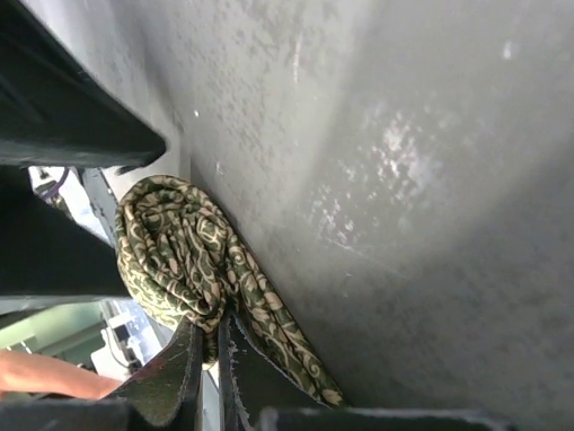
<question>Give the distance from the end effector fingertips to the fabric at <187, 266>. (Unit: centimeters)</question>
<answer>About 2.5 centimeters</answer>
